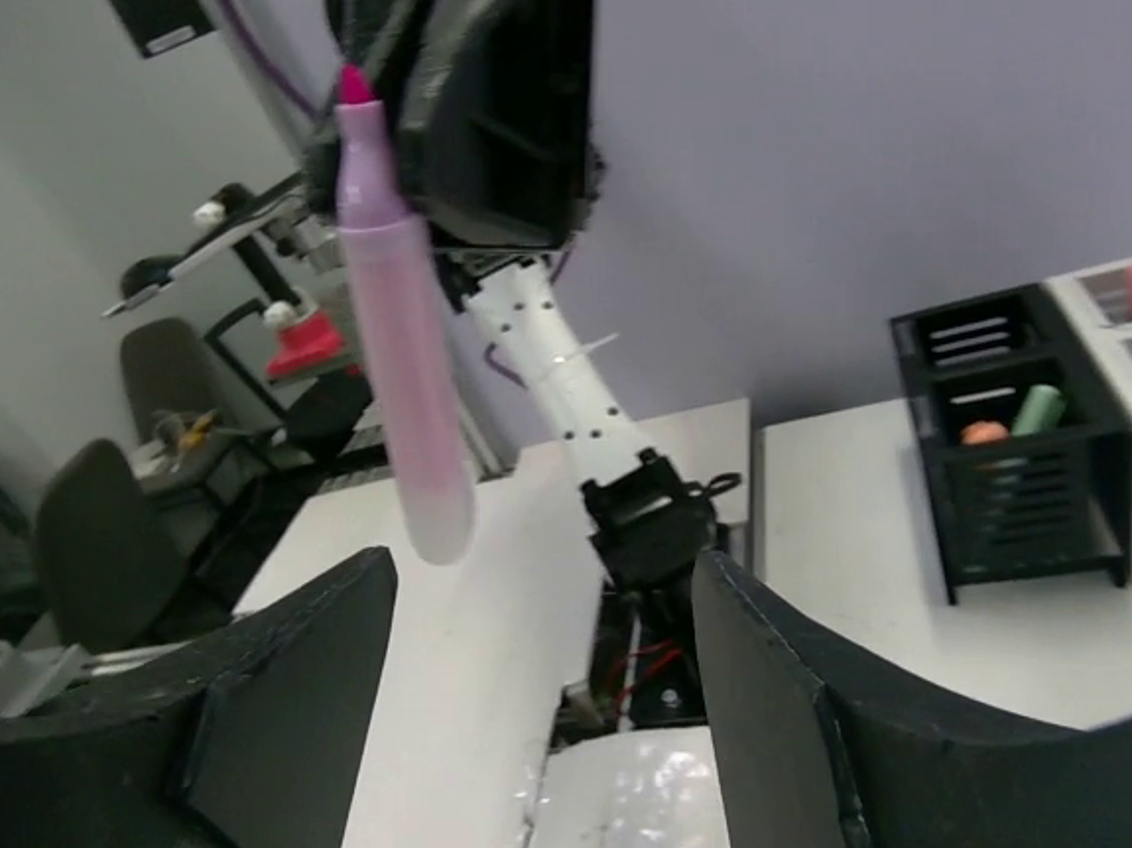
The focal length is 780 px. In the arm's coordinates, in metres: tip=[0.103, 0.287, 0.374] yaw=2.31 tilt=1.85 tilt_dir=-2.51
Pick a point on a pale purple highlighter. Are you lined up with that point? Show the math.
Pale purple highlighter: at (398, 300)
Where the gripper would land, going straight down: below the image
Offset right in the image ≈ -0.010 m
Offset up in the image ≈ 0.026 m
Image right, in the arm's axes = (cos(yaw), sin(yaw)) = (cos(2.31), sin(2.31)) = (-0.674, 0.739)
Image up, in the arm's axes = (-sin(yaw), cos(yaw)) = (-0.739, -0.674)
Move = offset right × image right + offset up × image up = -0.010 × (-0.674, 0.739) + 0.026 × (-0.739, -0.674) = (-0.012, -0.025) m
Target = tip + move = (0.103, 0.287) + (-0.012, -0.025) = (0.091, 0.262) m
Distance to move = √((-0.012)² + (-0.025)²) = 0.028 m
Lined up (within 0.02 m)? 0.028 ≥ 0.02, so no
